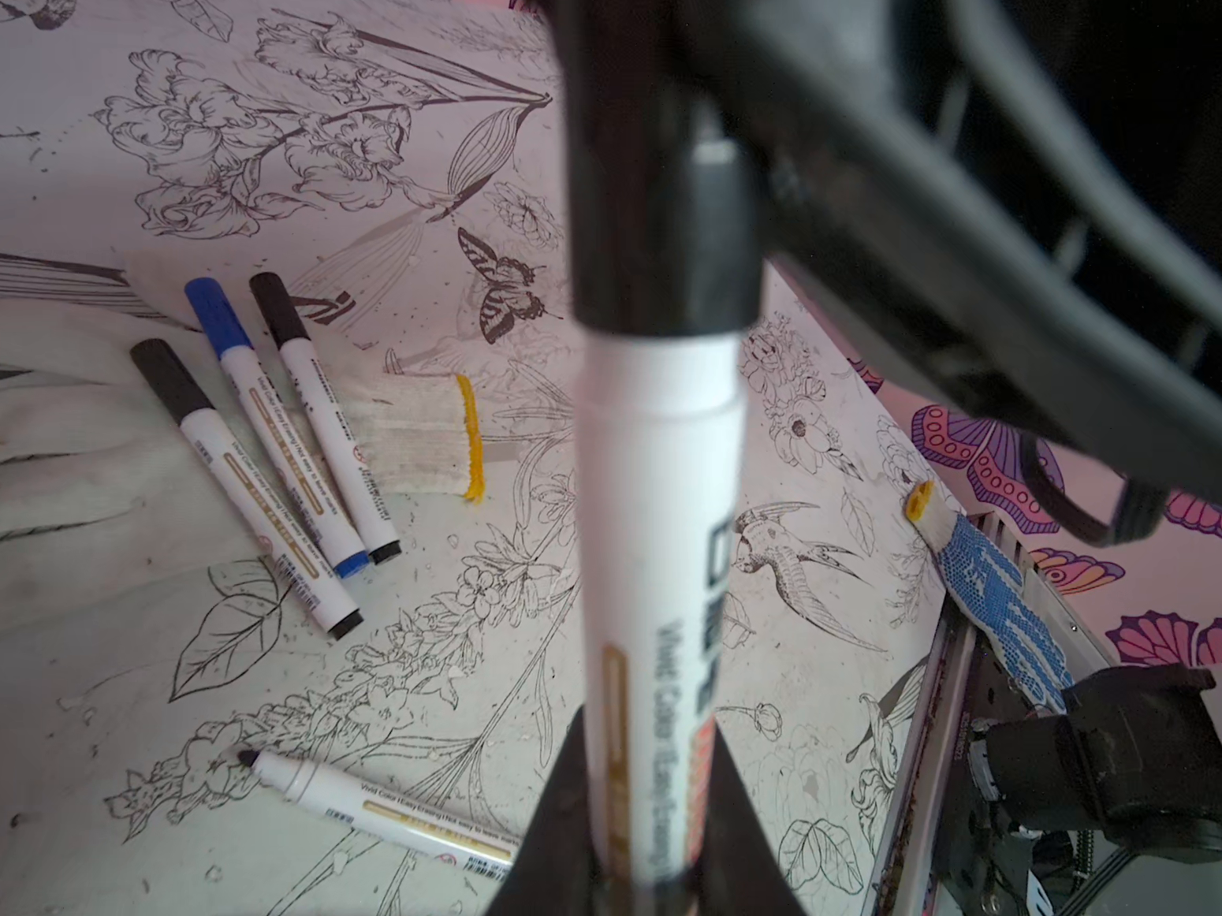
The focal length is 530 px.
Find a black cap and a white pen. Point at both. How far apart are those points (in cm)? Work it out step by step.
Black cap: pixel (154, 358), depth ≈ 21.3 cm
White pen: pixel (318, 506), depth ≈ 22.1 cm
Offset across the image ≈ 8.4 cm
Depth offset = 22.1 - 21.3 = 0.8 cm
Straight-line distance = √(offset across the image² + depth offset²) = √(8.4² + 0.8²) = 8.4 cm
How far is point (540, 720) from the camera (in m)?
0.248
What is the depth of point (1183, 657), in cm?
57.5
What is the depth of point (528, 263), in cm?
39.0
